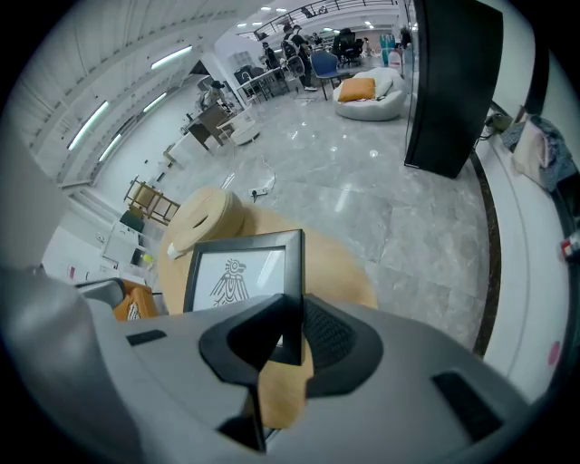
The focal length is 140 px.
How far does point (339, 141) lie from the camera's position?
42.81 inches

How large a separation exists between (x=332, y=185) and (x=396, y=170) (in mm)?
469

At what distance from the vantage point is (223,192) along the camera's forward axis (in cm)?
32.2

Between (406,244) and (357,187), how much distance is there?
456mm

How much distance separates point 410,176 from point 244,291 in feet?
3.586

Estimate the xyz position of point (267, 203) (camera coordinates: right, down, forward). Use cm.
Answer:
(-20.0, -20.4, 105.9)

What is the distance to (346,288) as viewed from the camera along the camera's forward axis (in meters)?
0.215

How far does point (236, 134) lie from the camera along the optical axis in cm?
170.5

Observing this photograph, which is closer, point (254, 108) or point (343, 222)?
point (343, 222)

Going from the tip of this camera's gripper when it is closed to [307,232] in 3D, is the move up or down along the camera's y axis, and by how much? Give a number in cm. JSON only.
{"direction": "up", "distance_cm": 4.6}

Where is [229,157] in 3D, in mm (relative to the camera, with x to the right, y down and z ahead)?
(-982, -1118, 1864)

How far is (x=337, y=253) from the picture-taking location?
0.249 metres

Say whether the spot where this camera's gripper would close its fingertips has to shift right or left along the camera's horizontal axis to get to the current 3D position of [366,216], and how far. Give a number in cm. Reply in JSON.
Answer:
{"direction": "right", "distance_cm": 42.6}

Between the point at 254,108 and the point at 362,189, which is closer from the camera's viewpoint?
the point at 362,189

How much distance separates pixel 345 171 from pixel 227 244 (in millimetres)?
993

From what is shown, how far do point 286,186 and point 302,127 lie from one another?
1.017 m

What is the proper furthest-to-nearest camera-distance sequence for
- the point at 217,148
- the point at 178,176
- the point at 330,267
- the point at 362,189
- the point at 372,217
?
the point at 178,176
the point at 217,148
the point at 362,189
the point at 372,217
the point at 330,267

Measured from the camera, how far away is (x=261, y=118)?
229.9cm

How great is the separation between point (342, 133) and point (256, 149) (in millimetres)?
1077

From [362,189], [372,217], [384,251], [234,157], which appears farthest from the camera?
[234,157]

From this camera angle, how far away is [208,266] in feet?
0.462

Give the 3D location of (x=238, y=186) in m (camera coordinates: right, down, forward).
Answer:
(-0.574, -0.456, 1.355)

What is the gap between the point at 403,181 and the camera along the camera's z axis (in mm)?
710

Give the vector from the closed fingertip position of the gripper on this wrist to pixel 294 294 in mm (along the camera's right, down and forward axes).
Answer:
(8, 2, 3)

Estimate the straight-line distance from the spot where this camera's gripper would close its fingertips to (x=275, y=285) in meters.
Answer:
0.013

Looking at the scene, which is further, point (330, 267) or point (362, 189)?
point (362, 189)

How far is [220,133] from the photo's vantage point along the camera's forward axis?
2259 millimetres
